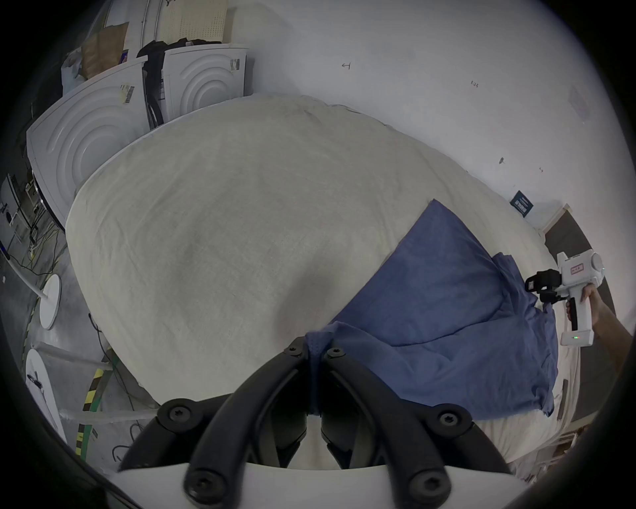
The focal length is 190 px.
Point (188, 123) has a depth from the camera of 412 mm.
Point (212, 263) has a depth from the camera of 191 mm.
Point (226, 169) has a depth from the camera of 290 mm.
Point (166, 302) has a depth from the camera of 155 mm.
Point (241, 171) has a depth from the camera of 292 mm.
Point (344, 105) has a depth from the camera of 819 mm.
